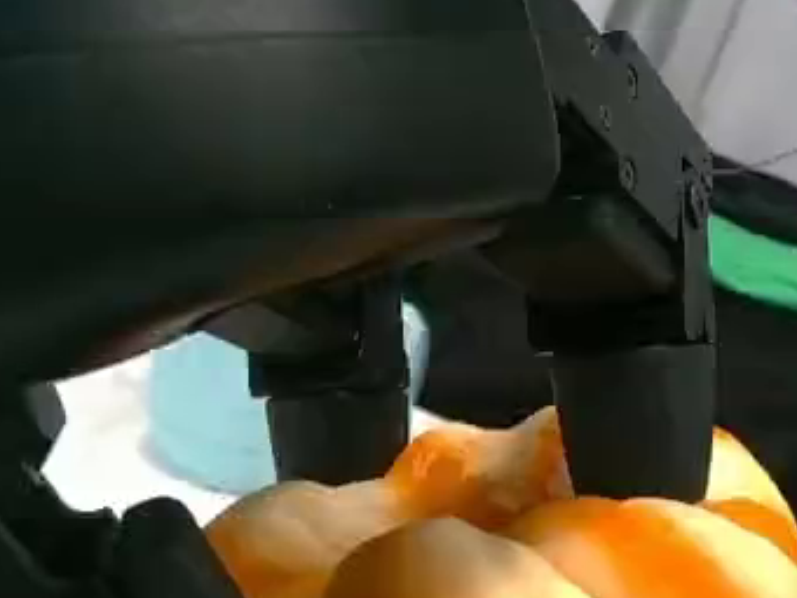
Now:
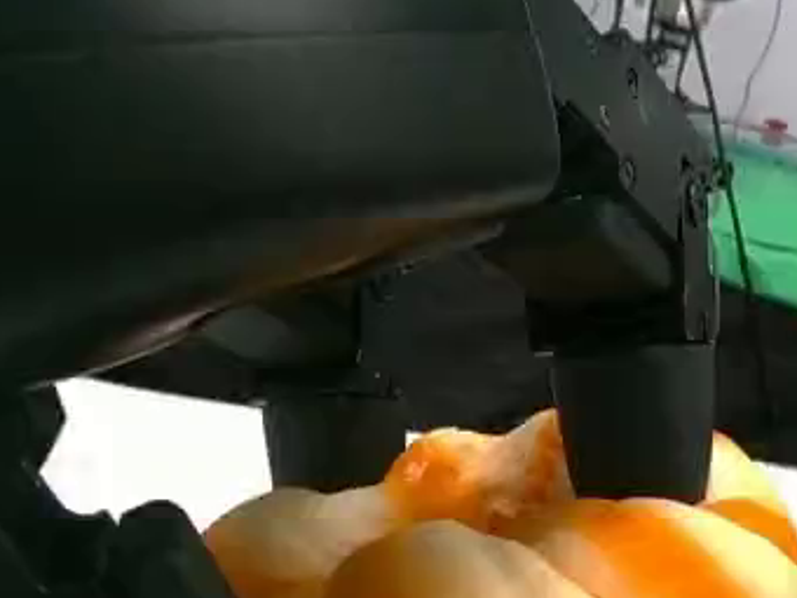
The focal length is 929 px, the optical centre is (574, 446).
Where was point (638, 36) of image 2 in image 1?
out of view
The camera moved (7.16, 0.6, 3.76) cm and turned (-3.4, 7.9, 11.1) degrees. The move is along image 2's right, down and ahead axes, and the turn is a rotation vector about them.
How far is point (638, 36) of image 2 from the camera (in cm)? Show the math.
Same point in image 1: out of view, so can't triangulate
Depth ≈ 106.0 cm
